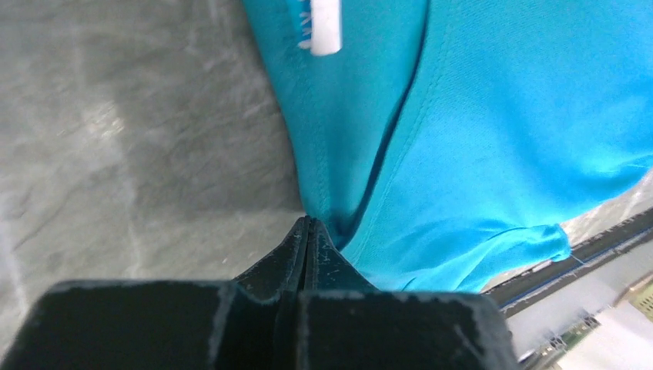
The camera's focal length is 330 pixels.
From the camera's point of view, is the point at [128, 243] or the point at [68, 168] farther away?
=> the point at [128, 243]
From the camera's point of view, is the point at [454, 26] or the point at [612, 143] farther away?
=> the point at [612, 143]
Estimate the camera's range to the point at [299, 245]. No need to be exact.
=> 107 mm
The point at [186, 171] is how far from the camera? No need to be exact.
=> 120 mm
